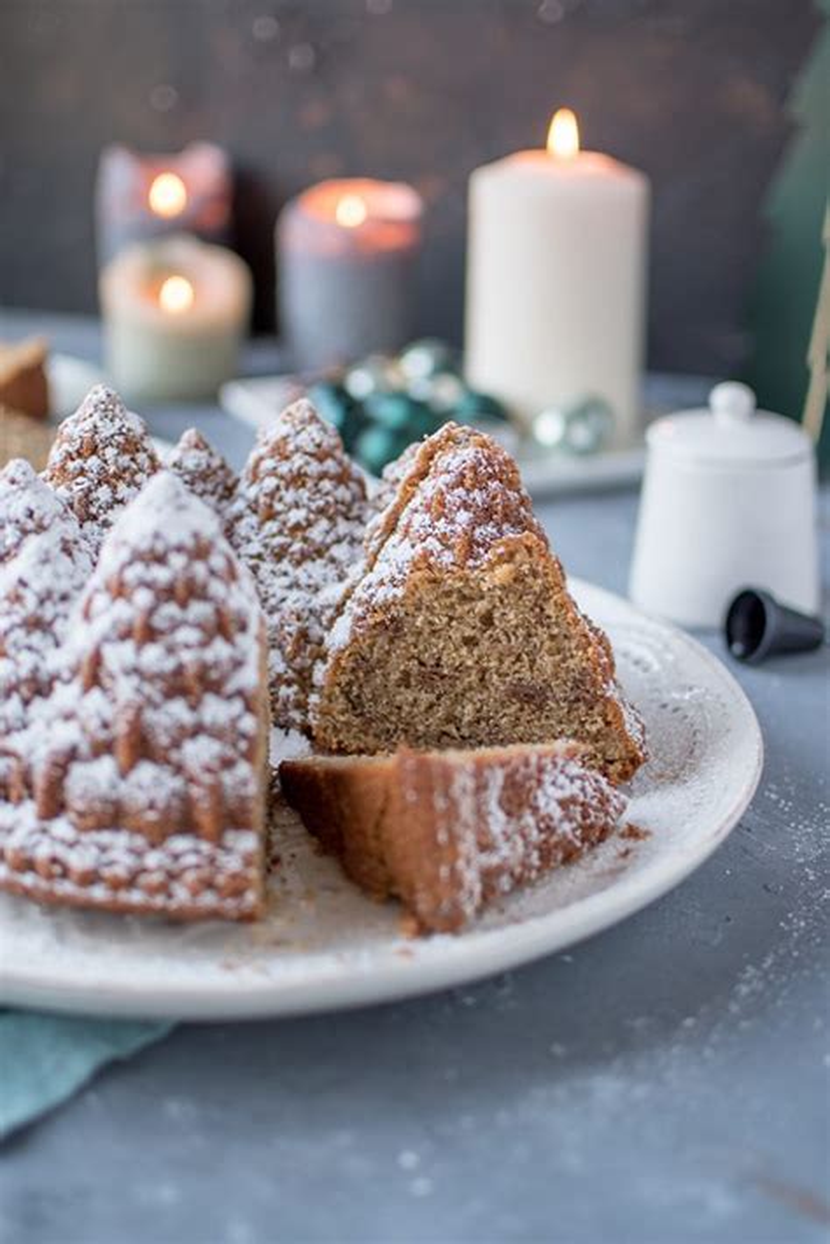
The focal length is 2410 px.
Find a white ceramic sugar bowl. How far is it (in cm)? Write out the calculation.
Position in the image: (725, 510)
Endpoints: (699, 626), (752, 391)
Size in the image = sqrt((752 - 699)^2 + (626 - 391)^2) = 241 px
Physical size: about 9.4 cm
Depth = focal length * physical size / size in the image = 2410 * 9.4 / 241 = 94.0 cm
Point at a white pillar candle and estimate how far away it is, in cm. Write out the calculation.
Position in the image: (557, 279)
Endpoints: (554, 118), (561, 402)
Size in the image = sqrt((561 - 554)^2 + (402 - 118)^2) = 284 px
Physical size: about 13.7 cm
Depth = focal length * physical size / size in the image = 2410 * 13.7 / 284 = 116.3 cm
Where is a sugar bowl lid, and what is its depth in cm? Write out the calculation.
Position in the image: (731, 431)
Endpoints: (650, 428), (811, 442)
Size in the image = sqrt((811 - 650)^2 + (442 - 428)^2) = 162 px
Physical size: about 6.3 cm
Depth = focal length * physical size / size in the image = 2410 * 6.3 / 162 = 93.7 cm
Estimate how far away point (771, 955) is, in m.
0.72
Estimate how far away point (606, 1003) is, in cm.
69.2
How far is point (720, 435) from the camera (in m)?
0.94
